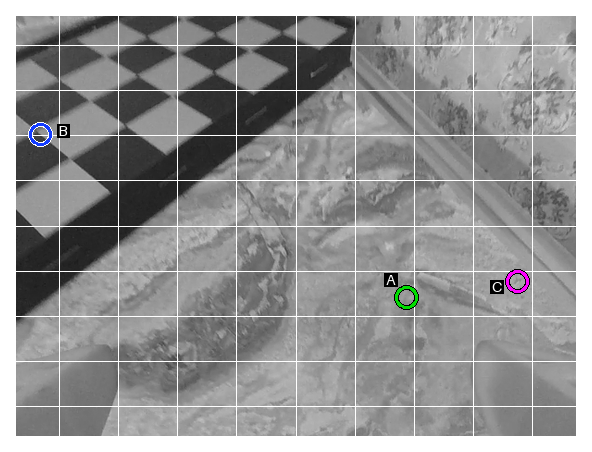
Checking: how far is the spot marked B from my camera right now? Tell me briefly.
It's 22.5 centimeters away.
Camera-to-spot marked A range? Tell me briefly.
Somewhere near 21.5 centimeters.
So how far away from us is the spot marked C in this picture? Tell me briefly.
Approximately 22.3 centimeters.
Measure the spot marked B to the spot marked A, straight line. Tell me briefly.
Somewhere around 24.9 centimeters.
